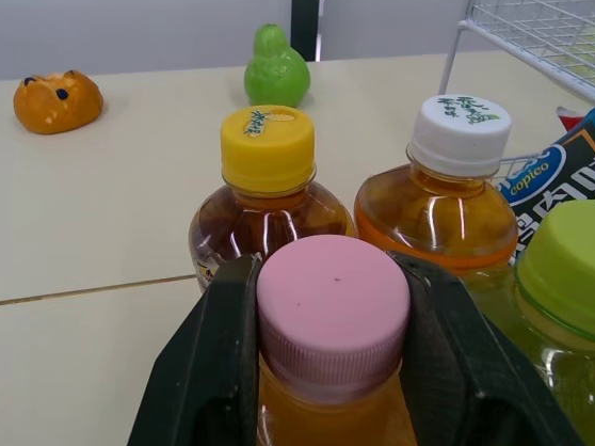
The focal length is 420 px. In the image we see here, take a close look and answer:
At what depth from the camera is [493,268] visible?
5.98 inches

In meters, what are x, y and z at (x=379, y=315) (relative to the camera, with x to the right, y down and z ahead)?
(0.015, 0.017, 0.077)

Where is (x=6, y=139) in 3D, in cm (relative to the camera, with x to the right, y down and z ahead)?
(-29.5, -8.5, 41.5)

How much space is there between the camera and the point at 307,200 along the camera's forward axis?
147mm

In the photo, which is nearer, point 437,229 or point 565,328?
point 565,328

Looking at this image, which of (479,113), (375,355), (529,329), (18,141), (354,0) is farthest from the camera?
(354,0)

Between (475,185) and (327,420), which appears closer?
(327,420)

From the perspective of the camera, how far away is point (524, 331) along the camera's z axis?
0.336 feet

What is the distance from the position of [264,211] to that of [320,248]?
53 mm

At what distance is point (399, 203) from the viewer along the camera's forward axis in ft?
0.518

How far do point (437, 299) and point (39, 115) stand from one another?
0.453m

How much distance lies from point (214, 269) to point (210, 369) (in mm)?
89

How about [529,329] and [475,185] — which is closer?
[529,329]

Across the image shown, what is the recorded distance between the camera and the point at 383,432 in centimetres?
9.0

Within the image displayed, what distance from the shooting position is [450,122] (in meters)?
0.134

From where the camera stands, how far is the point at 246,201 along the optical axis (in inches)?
5.50

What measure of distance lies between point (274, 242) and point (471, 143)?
0.070 m

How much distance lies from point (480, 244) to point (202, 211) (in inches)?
4.01

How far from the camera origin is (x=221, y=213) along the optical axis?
149 mm

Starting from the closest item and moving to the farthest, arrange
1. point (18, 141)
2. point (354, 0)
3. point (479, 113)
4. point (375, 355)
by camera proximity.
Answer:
point (375, 355)
point (479, 113)
point (18, 141)
point (354, 0)

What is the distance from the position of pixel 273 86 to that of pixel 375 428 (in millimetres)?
410

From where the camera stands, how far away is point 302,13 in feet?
2.319

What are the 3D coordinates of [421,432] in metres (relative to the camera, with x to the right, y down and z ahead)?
(0.022, 0.037, 0.074)
